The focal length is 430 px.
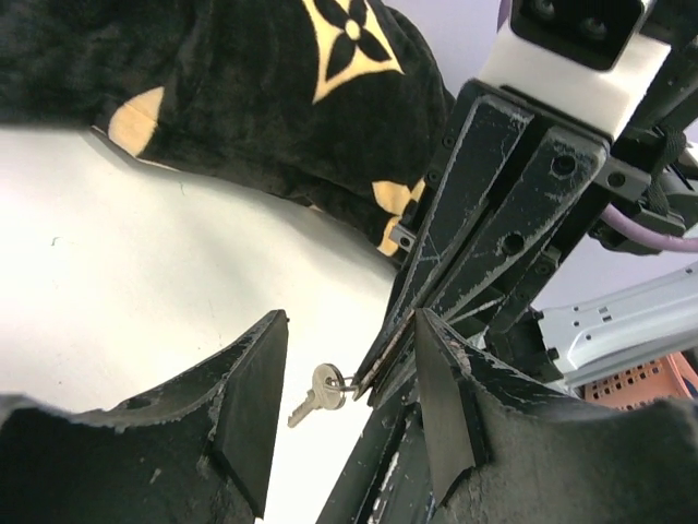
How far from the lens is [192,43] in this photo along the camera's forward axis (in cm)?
34.0

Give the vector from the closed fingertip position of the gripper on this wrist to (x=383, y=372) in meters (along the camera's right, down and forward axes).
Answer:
(0.013, 0.023, 0.012)

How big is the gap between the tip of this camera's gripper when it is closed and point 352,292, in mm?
384

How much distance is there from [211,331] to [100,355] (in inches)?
3.55

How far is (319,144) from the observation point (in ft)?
1.430

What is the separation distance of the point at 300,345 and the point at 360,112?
0.807 feet

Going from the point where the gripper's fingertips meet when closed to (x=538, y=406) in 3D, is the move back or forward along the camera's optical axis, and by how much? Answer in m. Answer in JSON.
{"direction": "back", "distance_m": 0.081}

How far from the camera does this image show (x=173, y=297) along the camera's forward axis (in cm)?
36.5

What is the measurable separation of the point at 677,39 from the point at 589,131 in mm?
37

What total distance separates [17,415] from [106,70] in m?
0.386

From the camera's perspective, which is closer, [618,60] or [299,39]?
[618,60]

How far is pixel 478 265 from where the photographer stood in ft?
0.528

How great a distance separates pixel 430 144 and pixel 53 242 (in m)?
0.393

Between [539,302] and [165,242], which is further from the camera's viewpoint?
[539,302]

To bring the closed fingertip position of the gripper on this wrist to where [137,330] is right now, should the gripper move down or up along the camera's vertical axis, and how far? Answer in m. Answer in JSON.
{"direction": "down", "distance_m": 0.035}

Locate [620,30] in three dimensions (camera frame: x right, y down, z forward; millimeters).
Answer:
(84, -73, 133)

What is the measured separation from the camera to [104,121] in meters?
0.371

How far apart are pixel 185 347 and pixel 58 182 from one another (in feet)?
0.562

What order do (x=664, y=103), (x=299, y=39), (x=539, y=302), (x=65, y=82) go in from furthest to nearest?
(x=539, y=302), (x=299, y=39), (x=65, y=82), (x=664, y=103)

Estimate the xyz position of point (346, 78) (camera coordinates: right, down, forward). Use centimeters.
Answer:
(-0.9, -18.0, 41.8)

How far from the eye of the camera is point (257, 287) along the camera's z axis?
434 millimetres

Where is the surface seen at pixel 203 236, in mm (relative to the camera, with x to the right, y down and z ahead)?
(-151, -25, 420)

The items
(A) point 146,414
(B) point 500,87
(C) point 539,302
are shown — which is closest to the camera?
(A) point 146,414

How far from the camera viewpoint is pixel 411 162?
0.497m

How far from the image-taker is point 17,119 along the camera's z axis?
33.6 centimetres

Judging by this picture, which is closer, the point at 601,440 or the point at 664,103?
the point at 601,440

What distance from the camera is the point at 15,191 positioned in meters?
0.321
